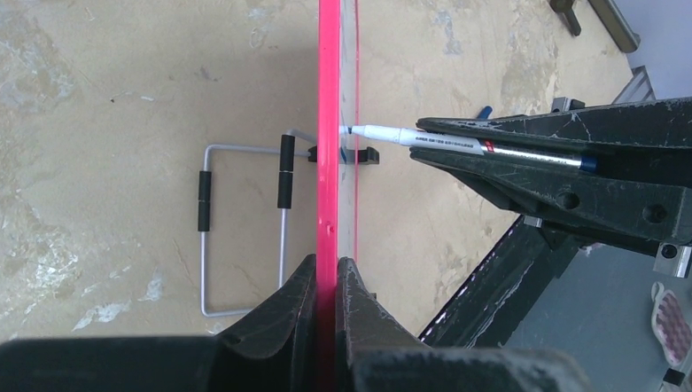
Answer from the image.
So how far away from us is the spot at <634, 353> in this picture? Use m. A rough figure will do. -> That's 0.67 m.
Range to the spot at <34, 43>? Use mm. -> 282 mm, roughly.
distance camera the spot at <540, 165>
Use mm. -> About 178 mm.
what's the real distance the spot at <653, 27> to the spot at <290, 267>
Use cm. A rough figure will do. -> They're about 71 cm apart.
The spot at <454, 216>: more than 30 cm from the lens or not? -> yes
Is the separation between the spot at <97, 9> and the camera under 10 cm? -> no
